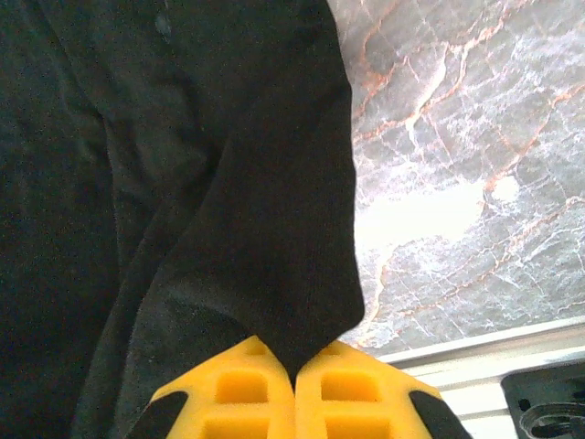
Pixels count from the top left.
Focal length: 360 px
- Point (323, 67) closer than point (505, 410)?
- Yes.
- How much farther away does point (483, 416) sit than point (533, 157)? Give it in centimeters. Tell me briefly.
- Close to 7.1 cm.
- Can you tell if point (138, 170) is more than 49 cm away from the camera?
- No.
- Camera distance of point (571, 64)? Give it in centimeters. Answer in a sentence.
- That's 15.9 cm.
